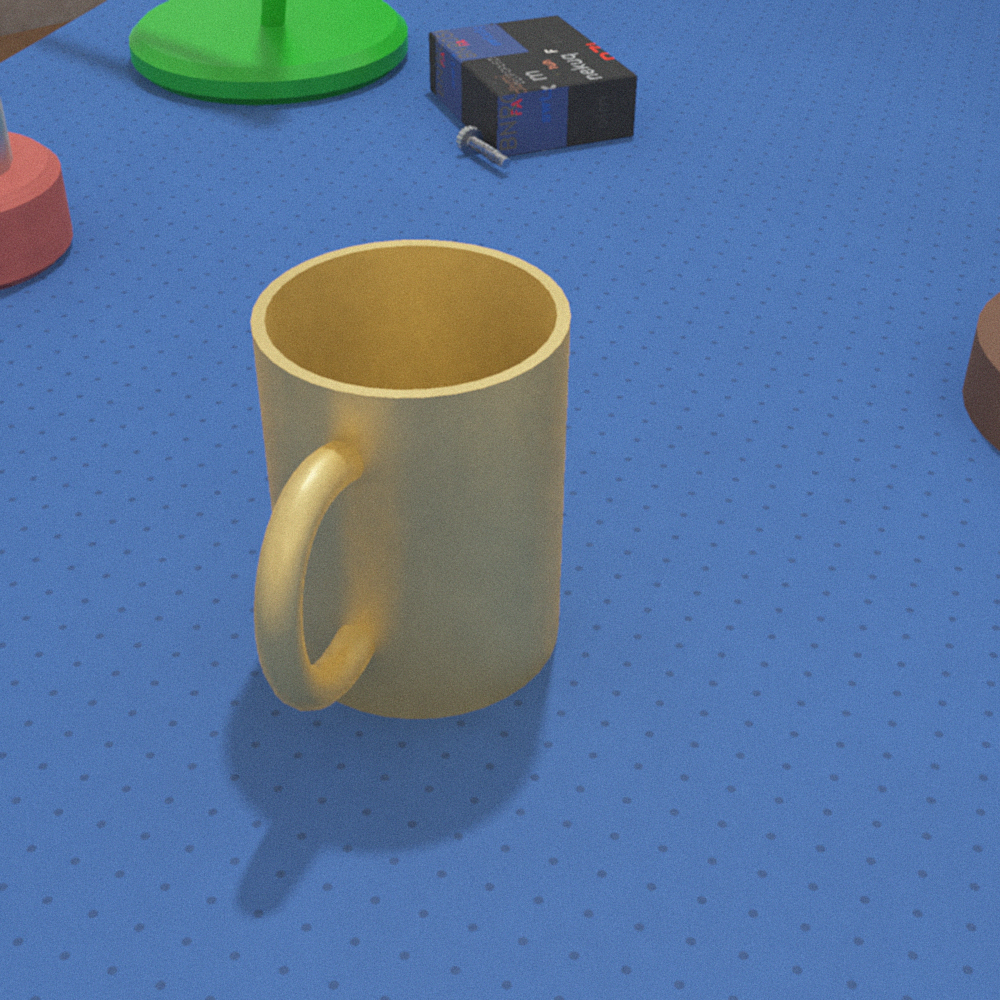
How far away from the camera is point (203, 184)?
605 mm

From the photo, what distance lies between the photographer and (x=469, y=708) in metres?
0.358

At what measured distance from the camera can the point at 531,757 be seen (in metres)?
0.346

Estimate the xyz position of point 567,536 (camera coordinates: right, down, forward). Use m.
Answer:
(0.019, 0.010, 0.415)

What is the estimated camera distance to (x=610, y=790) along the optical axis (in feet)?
1.109

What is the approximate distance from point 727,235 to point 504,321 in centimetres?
23.5

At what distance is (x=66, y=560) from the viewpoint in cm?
40.5

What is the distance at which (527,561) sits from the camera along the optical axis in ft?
1.121

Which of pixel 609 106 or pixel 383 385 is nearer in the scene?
pixel 383 385

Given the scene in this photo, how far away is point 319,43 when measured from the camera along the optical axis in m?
0.690

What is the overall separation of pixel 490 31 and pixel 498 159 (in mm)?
98

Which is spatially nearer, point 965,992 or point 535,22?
point 965,992

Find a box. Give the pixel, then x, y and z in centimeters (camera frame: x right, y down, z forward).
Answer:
(532, 85), at (1.4, -17.7, 61.8)

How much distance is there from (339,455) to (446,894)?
3.85 inches

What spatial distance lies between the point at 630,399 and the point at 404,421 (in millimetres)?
181

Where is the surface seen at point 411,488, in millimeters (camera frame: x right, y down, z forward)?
(-19, -2, 314)

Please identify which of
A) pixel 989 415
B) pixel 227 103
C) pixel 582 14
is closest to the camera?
pixel 989 415

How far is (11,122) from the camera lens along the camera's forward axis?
657 mm

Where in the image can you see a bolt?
[475, 145]
